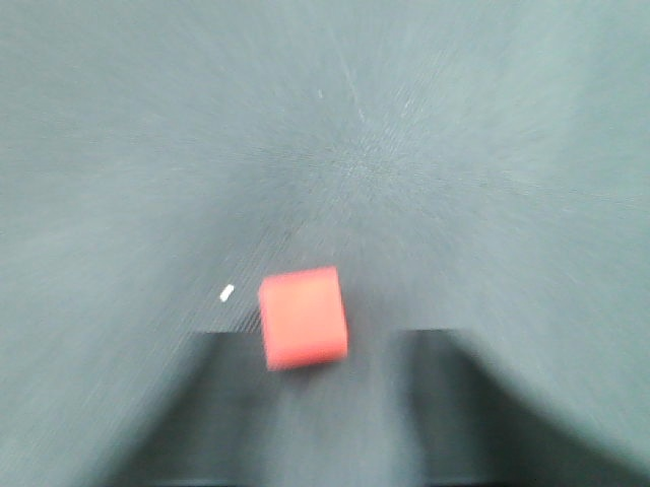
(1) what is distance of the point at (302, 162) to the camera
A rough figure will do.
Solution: 0.30 m.
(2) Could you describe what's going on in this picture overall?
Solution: A small, bright block sits on a plain greyish surface, with a tiny pale fleck lying beside it. Two dark, blurry shapes that look like gripper fingers reach in from the bottom edge, and much of the picture is smeared by motion blur.
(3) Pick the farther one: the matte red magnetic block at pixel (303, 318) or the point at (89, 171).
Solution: The point at (89, 171).
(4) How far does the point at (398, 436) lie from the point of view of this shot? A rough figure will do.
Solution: 0.24 m.
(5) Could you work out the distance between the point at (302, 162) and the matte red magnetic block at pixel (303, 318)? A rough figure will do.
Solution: 0.11 m.
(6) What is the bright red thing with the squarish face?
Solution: A small red block
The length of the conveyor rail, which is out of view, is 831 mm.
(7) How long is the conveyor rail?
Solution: The conveyor rail is 831 mm long.
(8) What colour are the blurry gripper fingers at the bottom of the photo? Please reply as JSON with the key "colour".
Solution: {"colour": "black"}
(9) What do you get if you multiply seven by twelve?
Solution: Eighty-four
